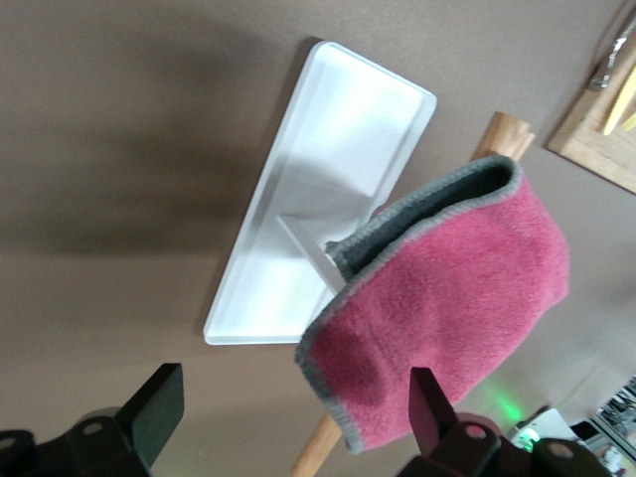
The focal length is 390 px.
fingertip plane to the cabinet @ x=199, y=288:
cabinet not found
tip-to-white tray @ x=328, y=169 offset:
15 mm to the right, 105 mm up, 122 mm forward
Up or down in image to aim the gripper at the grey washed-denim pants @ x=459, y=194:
not in this picture
